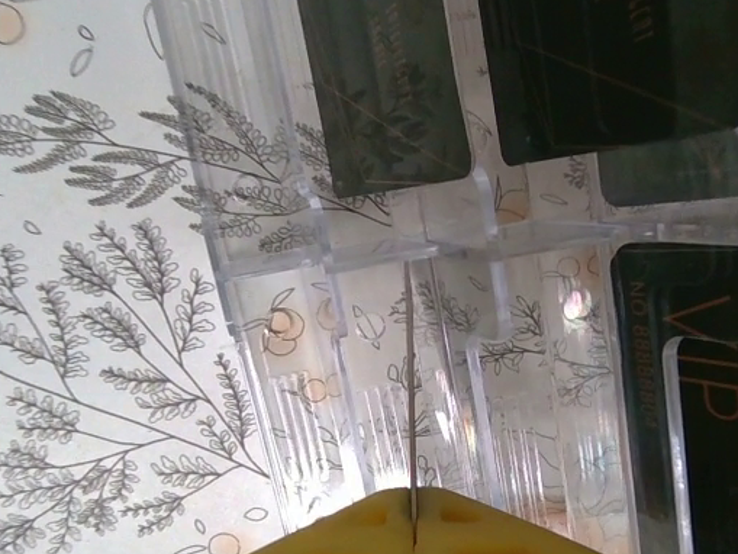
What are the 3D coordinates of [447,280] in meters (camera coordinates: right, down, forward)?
(0.022, 0.001, 0.156)

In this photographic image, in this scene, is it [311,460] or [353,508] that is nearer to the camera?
[353,508]

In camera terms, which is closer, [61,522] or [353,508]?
[353,508]

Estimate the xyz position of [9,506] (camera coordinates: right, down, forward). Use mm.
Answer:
(-100, 64, 160)

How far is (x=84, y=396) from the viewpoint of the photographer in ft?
0.514

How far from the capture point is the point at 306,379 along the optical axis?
0.159m

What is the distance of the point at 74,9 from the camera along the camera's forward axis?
14.3 cm

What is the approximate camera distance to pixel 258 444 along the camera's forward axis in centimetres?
16.1

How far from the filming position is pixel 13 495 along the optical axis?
0.524 ft

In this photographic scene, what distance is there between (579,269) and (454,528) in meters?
0.104

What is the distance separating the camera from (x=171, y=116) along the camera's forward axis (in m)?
0.148

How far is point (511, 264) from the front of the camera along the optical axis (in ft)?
0.515

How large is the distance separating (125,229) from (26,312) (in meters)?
0.034

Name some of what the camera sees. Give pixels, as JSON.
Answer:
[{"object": "clear plastic rack", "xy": [315, 242]}, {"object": "thin credit card", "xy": [412, 387]}]

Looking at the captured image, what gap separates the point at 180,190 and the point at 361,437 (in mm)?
84

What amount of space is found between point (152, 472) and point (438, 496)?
0.353 ft

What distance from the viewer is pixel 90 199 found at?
0.491ft
